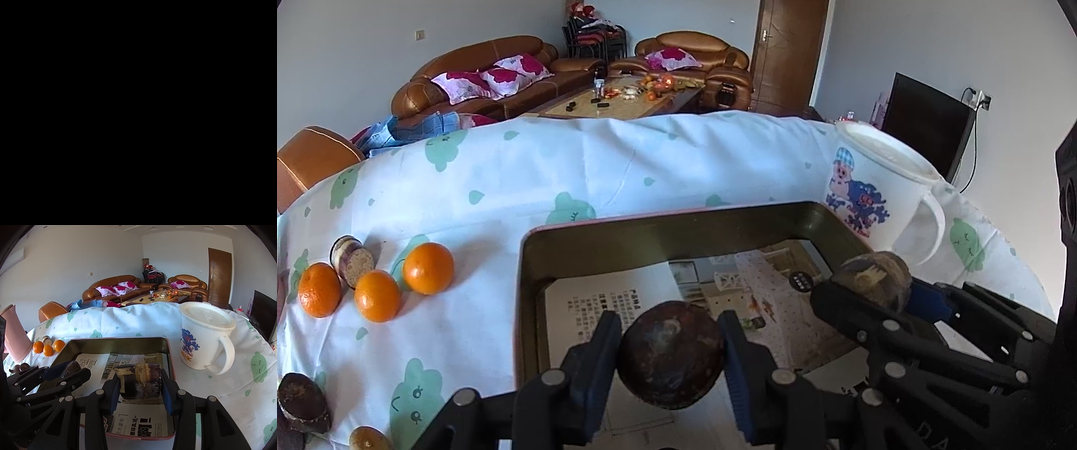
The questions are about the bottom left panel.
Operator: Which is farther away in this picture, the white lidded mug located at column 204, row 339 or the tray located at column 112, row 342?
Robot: the tray
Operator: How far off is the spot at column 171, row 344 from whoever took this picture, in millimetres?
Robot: 225 millimetres
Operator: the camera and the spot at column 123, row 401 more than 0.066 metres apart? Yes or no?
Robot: yes
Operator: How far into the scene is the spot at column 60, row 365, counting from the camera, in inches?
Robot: 4.8 inches
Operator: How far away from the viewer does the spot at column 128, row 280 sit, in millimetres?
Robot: 2860 millimetres
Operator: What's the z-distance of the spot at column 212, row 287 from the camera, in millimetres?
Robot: 2742 millimetres
